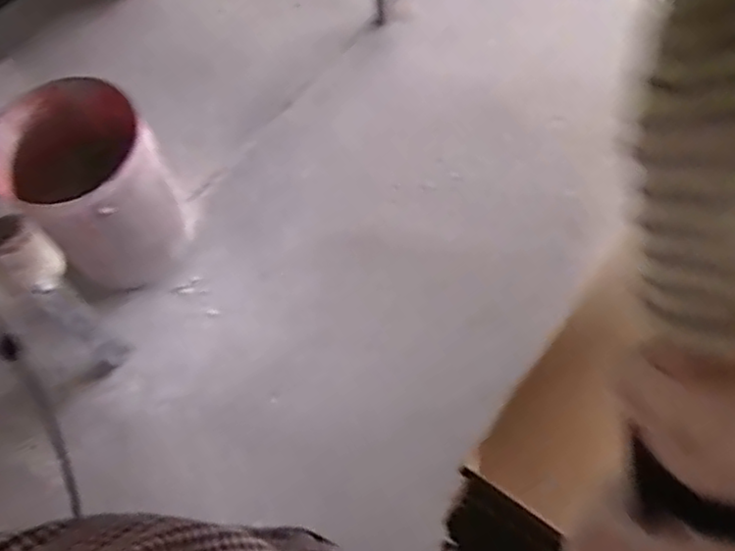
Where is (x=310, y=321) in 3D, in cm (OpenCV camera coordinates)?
(-12.4, 10.0, 148.7)

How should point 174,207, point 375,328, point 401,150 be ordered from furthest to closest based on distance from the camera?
point 401,150
point 375,328
point 174,207

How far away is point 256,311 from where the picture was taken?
1.416 m

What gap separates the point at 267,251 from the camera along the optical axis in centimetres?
158.3

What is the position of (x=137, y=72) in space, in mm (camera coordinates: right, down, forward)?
(-529, -469, 1567)

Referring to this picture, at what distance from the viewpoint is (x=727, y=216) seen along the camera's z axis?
0.159 metres

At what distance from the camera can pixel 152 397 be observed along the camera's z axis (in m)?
1.324

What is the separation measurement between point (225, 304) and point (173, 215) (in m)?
0.215

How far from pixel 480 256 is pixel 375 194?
29.7 centimetres

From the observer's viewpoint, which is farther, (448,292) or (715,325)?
(448,292)

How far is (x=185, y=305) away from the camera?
144.3 cm

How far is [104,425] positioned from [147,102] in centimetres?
73.5

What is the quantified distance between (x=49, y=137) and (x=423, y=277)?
84.8 centimetres

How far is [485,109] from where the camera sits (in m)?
1.659

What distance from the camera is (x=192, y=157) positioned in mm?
1591

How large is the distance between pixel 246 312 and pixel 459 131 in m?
0.684

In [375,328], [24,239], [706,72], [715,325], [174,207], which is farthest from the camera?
[375,328]

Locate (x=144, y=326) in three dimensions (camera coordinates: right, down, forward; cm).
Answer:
(-46.6, 10.8, 142.3)

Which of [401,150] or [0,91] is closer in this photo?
[0,91]

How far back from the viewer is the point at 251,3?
5.470 feet

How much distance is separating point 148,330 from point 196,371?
154 millimetres

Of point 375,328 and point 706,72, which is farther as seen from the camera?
point 375,328

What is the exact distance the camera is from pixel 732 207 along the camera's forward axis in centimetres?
15.7
